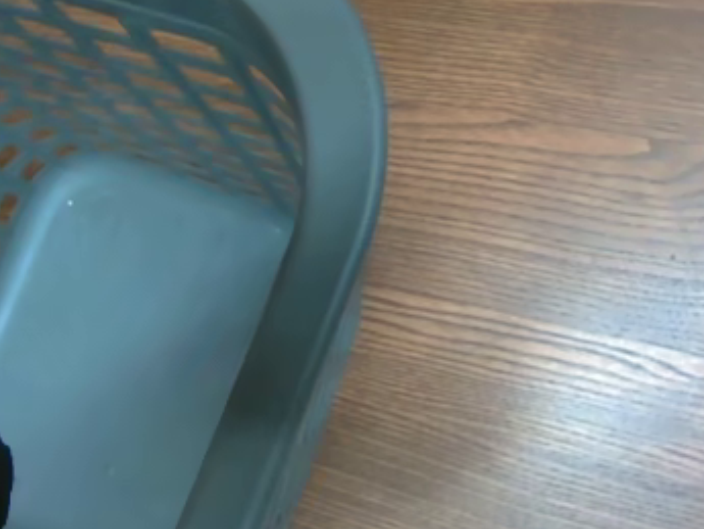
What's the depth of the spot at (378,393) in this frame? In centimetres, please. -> That's 40.9 centimeters.
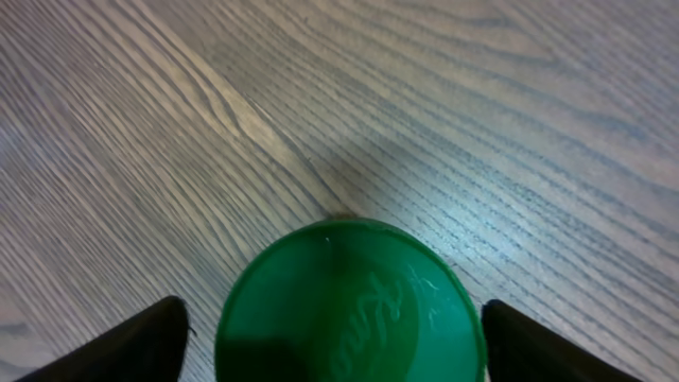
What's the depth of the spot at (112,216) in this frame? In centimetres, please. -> That's 18.0 centimeters.
